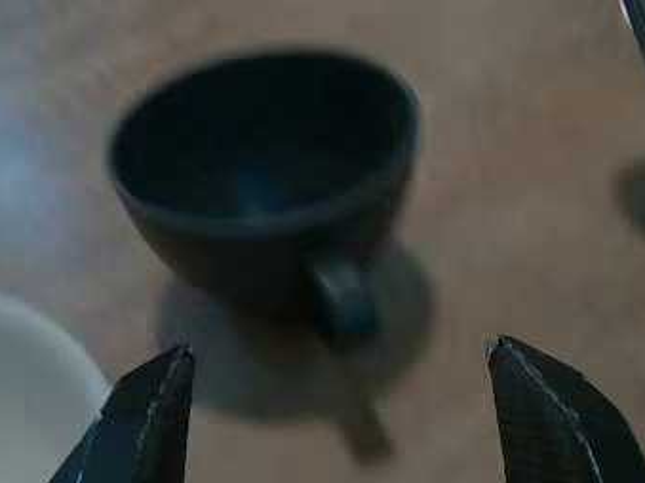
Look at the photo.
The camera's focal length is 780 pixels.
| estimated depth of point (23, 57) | 41.9 cm |
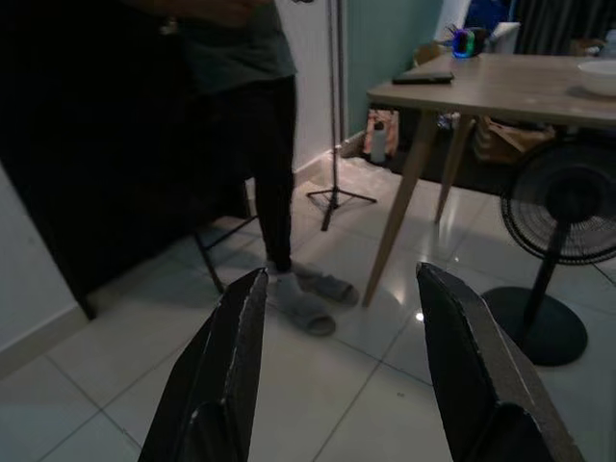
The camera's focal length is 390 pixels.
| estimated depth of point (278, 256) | 127.3 cm |
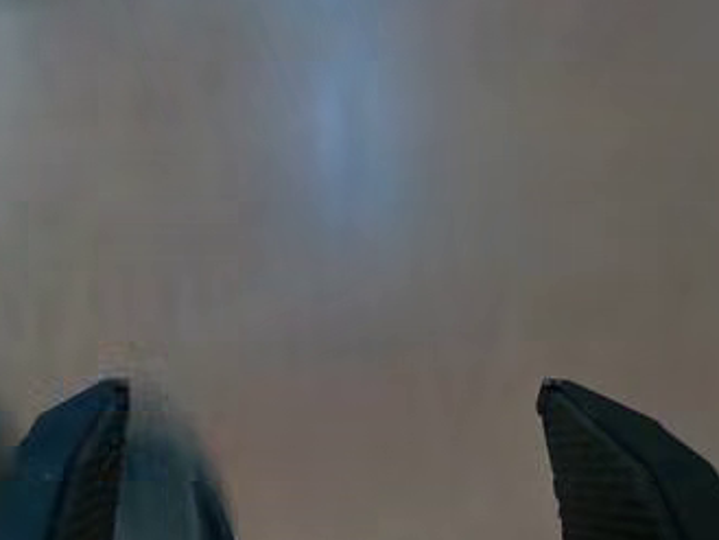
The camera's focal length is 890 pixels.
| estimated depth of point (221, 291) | 24.0 cm |
